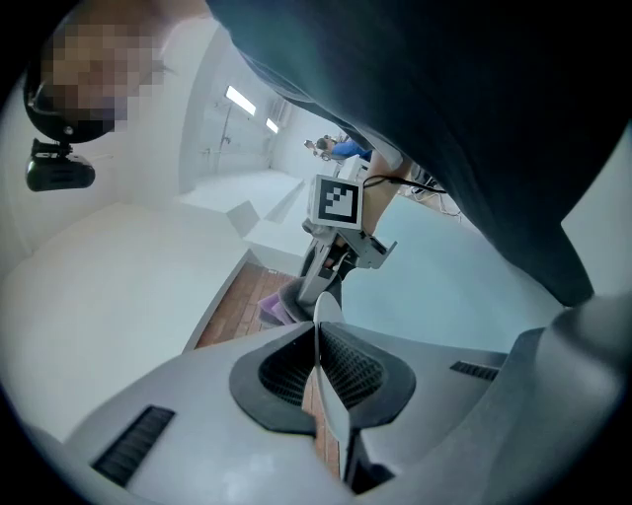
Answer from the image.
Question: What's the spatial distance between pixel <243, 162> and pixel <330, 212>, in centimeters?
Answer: 454.6

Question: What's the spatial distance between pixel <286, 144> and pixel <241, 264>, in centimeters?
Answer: 507.4

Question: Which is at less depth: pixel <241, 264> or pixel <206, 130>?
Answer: pixel <241, 264>

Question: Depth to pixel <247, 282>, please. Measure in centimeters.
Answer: 94.1

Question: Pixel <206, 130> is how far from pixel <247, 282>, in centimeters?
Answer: 280.4

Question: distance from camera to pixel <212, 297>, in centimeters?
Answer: 62.5

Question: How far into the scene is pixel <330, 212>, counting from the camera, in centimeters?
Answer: 17.7

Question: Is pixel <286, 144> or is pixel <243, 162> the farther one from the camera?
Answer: pixel <286, 144>

